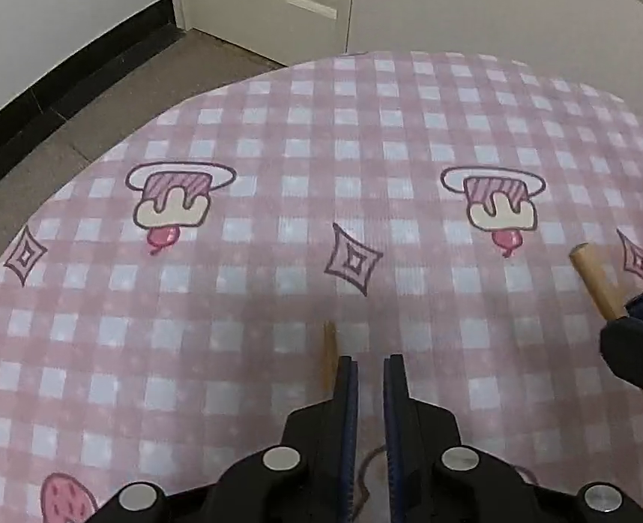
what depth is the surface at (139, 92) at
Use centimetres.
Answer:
Around 128.7 cm.
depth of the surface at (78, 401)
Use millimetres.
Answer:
About 156 mm from the camera.
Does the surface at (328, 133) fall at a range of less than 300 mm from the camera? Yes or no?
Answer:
yes
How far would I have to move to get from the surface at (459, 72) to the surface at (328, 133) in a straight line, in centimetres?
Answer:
I'd say 10.0 cm.
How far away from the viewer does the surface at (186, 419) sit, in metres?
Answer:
That's 0.155 m.
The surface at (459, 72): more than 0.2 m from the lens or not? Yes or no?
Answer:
yes
